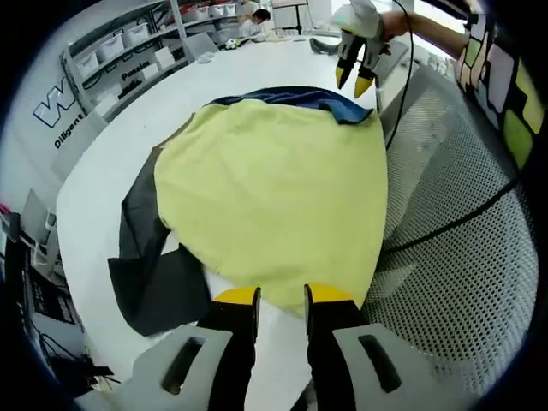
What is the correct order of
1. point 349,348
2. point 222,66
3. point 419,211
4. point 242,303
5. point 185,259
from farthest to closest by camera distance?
point 222,66 → point 185,259 → point 419,211 → point 242,303 → point 349,348

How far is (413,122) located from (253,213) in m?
0.284

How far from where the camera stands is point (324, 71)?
46.4 cm

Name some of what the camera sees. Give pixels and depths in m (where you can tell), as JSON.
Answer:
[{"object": "black cable", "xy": [454, 223]}, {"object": "perforated grey mat", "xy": [462, 257]}, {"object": "yellow garment", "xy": [274, 197], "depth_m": 0.220}, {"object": "white table", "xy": [104, 171]}, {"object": "dark grey cloth", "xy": [145, 257], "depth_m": 0.188}]

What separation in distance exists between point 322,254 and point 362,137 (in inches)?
8.00

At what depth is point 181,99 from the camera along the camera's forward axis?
1.520ft

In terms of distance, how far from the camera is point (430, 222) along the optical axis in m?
0.129

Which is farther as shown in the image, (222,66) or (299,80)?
(222,66)

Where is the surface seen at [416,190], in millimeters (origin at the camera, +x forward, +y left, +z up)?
(165, -160, 17)

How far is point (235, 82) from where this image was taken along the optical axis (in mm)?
461

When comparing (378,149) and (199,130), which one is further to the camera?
(199,130)

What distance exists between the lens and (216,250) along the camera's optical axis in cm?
19.1

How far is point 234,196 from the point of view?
0.740ft

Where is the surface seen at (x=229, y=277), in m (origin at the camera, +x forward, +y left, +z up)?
(0.176, 0.051, -0.076)

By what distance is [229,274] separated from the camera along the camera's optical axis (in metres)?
0.178

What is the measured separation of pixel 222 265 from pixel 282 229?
0.077 meters

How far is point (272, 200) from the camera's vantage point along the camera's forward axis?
0.715 ft

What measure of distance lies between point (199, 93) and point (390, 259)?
2.055ft
